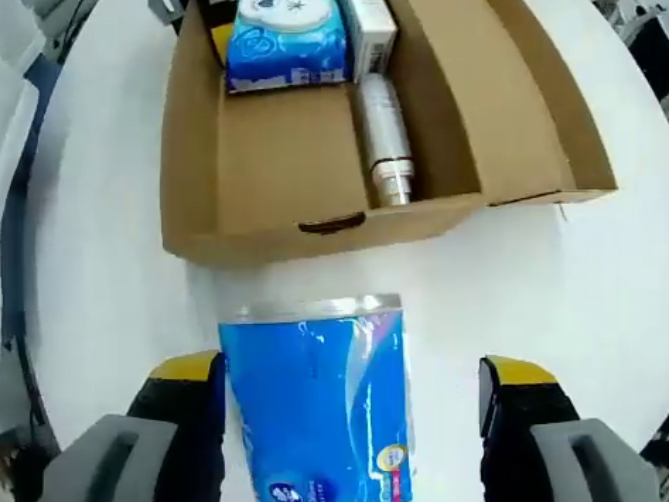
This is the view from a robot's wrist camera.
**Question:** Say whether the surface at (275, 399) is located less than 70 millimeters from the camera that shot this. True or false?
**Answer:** false

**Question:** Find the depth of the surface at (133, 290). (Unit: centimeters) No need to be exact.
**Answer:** I'd estimate 19 centimeters.

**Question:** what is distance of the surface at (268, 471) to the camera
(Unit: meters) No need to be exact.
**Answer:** Depth: 0.13 meters.

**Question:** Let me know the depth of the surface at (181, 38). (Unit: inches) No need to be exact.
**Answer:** Around 5 inches.

